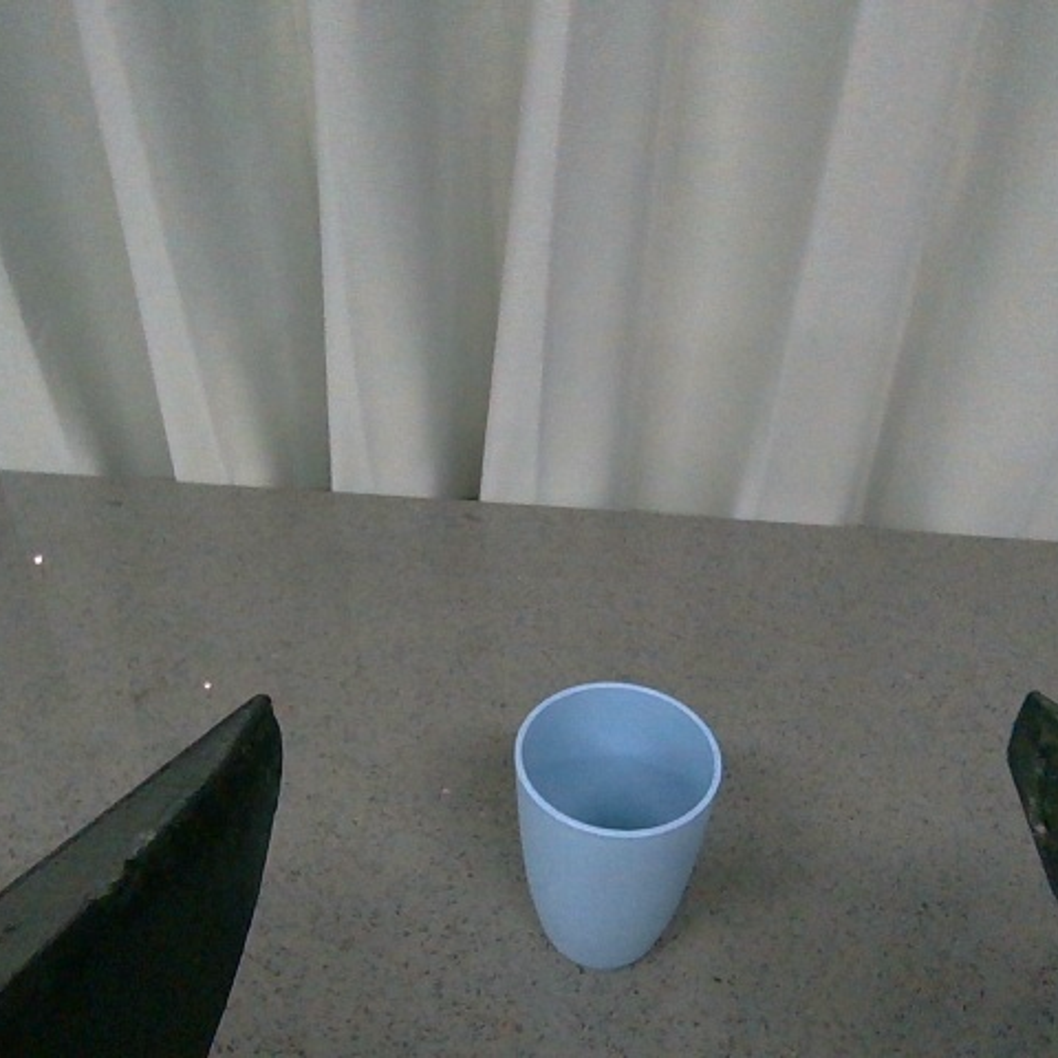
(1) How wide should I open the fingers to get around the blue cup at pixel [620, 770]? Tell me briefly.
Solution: The blue cup at pixel [620, 770] is roughly 0.070 m across.
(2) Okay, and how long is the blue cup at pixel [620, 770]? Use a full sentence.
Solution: Tip to tip, the blue cup at pixel [620, 770] measures about 0.110 m.
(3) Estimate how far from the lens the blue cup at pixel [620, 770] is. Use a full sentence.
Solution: The image puts the blue cup at pixel [620, 770] at a depth of 0.382 m.
